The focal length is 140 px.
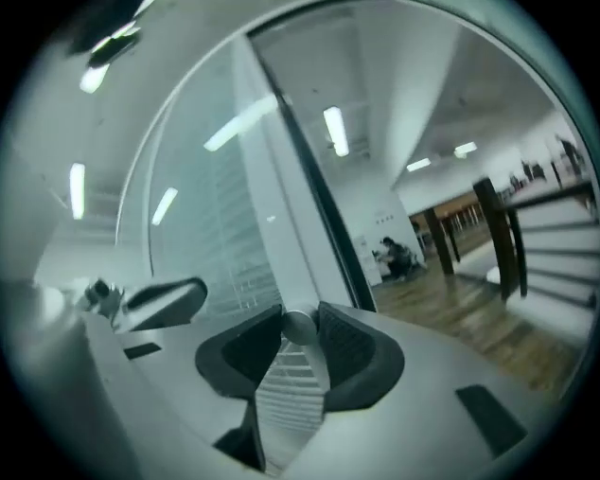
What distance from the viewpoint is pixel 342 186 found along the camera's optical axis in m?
3.20

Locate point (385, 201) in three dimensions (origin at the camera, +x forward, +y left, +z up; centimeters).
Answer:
(283.0, -190.4, 85.9)

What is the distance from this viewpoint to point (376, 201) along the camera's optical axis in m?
2.91

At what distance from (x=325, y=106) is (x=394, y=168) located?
1.73 metres

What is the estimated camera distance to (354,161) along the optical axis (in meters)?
3.09

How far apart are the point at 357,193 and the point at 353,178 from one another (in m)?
0.39

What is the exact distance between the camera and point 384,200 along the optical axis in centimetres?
283.8

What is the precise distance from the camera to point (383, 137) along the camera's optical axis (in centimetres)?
207.1

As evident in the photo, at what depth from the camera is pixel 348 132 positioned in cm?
242.5

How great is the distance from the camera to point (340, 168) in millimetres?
3217

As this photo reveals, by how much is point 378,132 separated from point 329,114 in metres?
1.34

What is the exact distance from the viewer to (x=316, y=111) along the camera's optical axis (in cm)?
192.4

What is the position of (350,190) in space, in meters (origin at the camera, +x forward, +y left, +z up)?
(3.124, -1.183, 1.150)

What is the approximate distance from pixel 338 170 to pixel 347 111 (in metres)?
1.42

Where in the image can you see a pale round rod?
[299,327]
